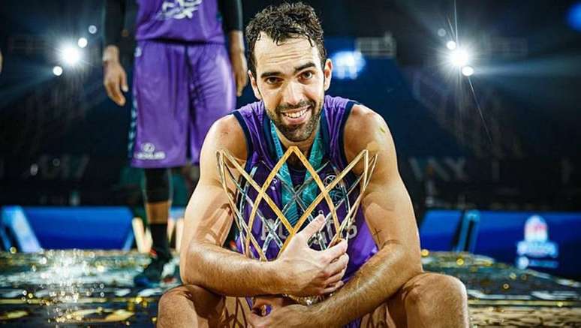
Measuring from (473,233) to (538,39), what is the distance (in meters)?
2.33

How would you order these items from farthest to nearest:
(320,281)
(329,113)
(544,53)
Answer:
(544,53)
(329,113)
(320,281)

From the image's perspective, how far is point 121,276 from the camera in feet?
9.05

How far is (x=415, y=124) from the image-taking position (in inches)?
193

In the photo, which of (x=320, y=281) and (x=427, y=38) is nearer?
(x=320, y=281)

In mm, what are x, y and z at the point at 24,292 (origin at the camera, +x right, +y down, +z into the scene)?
(-1005, 485, 2316)

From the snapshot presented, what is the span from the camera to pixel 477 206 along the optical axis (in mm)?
4723

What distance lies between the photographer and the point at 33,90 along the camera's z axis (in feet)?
17.3

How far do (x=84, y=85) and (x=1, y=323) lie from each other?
323 centimetres

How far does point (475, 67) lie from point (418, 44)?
0.49m

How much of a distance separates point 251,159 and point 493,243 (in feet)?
11.2

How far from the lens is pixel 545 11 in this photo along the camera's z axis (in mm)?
5000

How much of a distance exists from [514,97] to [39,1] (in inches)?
167

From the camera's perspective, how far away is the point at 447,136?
5234 millimetres

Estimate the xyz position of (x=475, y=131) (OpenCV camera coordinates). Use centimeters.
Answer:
(160, -28, 530)

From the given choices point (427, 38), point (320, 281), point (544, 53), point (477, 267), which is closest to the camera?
point (320, 281)

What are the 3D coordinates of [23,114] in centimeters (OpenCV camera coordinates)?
(-229, -43, 527)

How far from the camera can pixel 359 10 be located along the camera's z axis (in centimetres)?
399

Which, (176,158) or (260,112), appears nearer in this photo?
(260,112)

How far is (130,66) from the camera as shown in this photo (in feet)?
15.3

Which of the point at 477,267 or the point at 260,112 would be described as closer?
the point at 260,112

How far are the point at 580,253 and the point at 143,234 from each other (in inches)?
123

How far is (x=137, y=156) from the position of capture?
265cm
